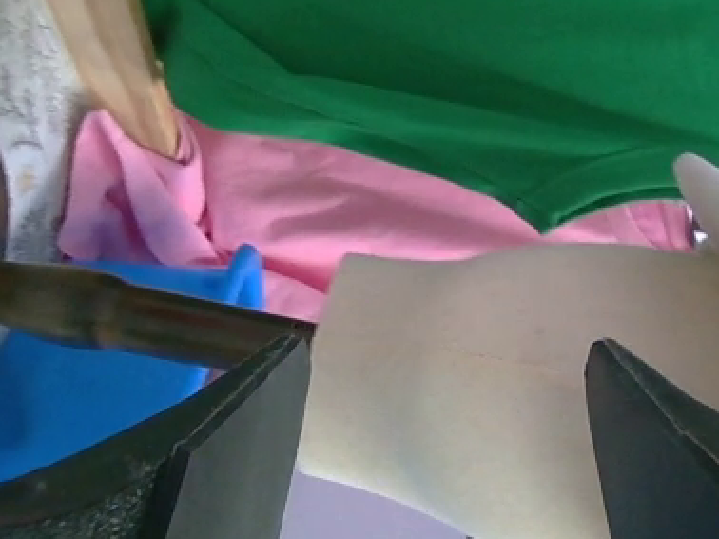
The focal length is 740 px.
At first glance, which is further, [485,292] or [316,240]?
[316,240]

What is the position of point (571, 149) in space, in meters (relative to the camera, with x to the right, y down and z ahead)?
(0.121, -0.068, 0.408)

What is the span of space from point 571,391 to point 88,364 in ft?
1.019

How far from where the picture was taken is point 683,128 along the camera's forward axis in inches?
15.79

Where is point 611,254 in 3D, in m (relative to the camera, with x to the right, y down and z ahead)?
(0.088, -0.005, 0.248)

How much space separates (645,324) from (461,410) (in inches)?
2.52

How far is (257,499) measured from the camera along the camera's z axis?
112 millimetres

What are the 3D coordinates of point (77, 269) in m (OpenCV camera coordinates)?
(-0.119, 0.000, 0.331)

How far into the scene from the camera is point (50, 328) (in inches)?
12.72

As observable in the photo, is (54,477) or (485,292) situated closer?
(54,477)

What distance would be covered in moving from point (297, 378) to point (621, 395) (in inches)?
2.31

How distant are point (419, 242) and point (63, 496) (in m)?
0.564

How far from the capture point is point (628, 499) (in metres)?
0.104

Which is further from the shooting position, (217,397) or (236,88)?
(236,88)

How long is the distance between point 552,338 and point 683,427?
0.138 m

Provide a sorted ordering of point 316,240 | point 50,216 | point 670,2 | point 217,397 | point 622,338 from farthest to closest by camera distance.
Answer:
point 316,240 > point 50,216 > point 670,2 > point 622,338 > point 217,397

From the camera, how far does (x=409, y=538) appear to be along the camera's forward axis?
99.1cm

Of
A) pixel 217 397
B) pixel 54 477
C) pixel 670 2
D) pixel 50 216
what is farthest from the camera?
pixel 50 216

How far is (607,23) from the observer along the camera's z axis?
0.388m

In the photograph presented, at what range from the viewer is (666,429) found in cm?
8.9

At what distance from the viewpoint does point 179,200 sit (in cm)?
55.8

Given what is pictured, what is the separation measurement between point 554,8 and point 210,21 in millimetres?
190

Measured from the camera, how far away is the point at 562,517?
21.8 centimetres
